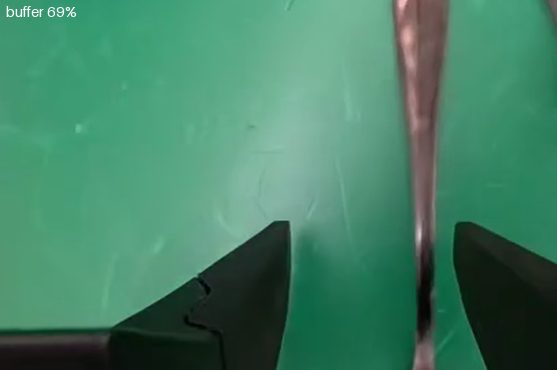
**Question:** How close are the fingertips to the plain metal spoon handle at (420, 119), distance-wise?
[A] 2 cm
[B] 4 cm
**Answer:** [B] 4 cm

